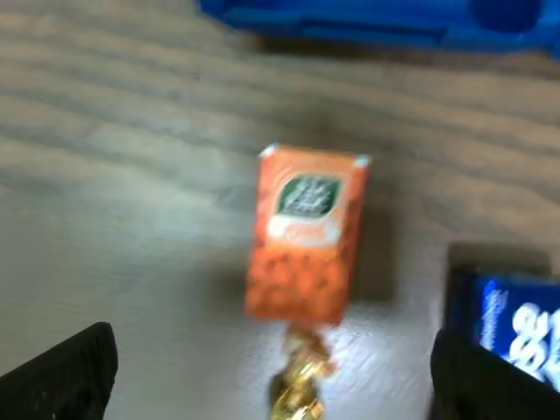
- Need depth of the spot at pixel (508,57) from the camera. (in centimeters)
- Around 14.7 cm.
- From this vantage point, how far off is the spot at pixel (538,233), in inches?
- Around 6.0 in.
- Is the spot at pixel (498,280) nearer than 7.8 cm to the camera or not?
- No.
